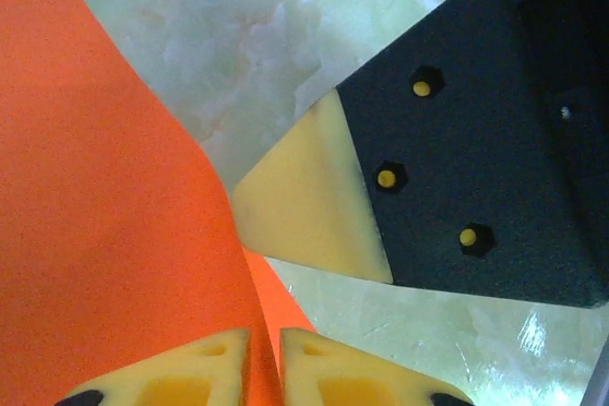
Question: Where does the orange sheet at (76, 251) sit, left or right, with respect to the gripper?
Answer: left

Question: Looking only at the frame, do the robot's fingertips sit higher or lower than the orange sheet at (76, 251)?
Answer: lower

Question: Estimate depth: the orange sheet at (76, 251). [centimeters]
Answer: 11.7

